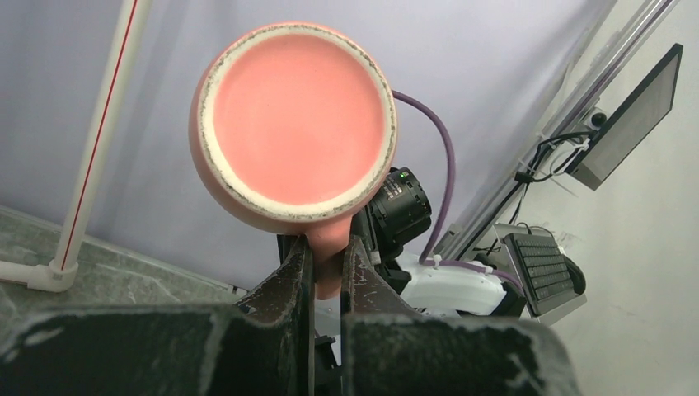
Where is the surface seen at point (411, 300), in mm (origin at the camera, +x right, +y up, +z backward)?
(74, -118, -418)

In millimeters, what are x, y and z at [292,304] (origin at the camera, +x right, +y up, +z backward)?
(-12, -23, -78)

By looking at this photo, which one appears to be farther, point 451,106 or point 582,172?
point 451,106

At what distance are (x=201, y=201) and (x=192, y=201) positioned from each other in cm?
1.7

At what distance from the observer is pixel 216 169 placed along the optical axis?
0.319 feet

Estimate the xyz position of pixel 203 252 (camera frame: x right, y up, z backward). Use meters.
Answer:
(-0.296, -0.107, -0.722)

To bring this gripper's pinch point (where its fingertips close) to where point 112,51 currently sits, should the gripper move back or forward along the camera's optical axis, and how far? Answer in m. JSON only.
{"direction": "forward", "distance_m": 0.232}

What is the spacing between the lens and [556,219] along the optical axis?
1.01 m

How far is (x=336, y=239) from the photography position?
4.81 inches

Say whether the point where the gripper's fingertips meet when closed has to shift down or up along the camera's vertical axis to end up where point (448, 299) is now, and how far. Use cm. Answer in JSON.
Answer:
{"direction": "down", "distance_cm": 10.8}

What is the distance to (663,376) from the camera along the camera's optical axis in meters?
1.42

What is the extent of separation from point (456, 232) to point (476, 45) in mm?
370

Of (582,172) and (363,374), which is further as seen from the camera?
(582,172)

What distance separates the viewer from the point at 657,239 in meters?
1.11

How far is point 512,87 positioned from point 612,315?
1.06m

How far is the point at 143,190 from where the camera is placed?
64.7cm

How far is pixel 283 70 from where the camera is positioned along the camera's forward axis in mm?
104

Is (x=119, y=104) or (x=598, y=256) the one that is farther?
(x=598, y=256)

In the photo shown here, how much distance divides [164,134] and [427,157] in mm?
483

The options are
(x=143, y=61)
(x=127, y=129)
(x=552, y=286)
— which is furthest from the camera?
(x=552, y=286)

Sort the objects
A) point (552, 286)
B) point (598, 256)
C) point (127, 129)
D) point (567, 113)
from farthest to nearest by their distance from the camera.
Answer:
point (598, 256)
point (552, 286)
point (567, 113)
point (127, 129)

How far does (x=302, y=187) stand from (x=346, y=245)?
33 millimetres

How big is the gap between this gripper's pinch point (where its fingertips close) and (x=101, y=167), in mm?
433

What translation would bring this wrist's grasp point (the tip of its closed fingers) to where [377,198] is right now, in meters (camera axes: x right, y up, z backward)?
(0.033, 0.019, -0.183)

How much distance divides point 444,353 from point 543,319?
68.6 centimetres

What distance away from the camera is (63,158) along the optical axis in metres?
0.61

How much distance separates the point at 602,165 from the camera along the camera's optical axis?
2.000 ft
